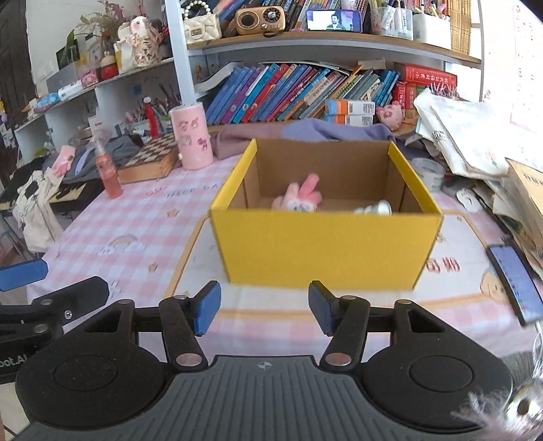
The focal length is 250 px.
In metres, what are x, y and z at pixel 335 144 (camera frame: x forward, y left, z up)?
(0.387, -0.119, 0.133)

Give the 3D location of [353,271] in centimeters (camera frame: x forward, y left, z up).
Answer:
(26.6, -10.1, -5.0)

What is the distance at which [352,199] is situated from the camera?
0.443m

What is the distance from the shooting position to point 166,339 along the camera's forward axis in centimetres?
6.4

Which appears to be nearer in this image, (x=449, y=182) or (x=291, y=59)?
(x=449, y=182)

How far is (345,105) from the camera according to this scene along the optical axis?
64.1cm

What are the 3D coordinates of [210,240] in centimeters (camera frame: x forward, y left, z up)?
(39.5, 8.2, -2.2)

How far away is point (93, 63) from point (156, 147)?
0.527 metres

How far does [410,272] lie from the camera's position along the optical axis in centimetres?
25.6

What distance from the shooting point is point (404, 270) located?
0.833ft

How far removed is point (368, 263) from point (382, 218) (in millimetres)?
62

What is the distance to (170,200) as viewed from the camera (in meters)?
0.509

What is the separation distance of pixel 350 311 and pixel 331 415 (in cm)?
5.0

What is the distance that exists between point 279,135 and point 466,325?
58.9cm

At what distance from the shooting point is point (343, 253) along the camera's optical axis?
0.252m

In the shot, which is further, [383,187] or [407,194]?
[383,187]

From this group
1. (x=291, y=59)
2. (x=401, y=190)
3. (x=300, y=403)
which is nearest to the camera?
(x=300, y=403)

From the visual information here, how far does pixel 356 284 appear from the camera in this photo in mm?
279

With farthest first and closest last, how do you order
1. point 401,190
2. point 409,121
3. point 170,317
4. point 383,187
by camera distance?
point 409,121 → point 383,187 → point 401,190 → point 170,317

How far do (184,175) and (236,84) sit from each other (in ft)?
1.164

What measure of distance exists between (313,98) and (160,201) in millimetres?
543

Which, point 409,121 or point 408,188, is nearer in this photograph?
point 408,188

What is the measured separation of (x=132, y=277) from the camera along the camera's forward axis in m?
0.342
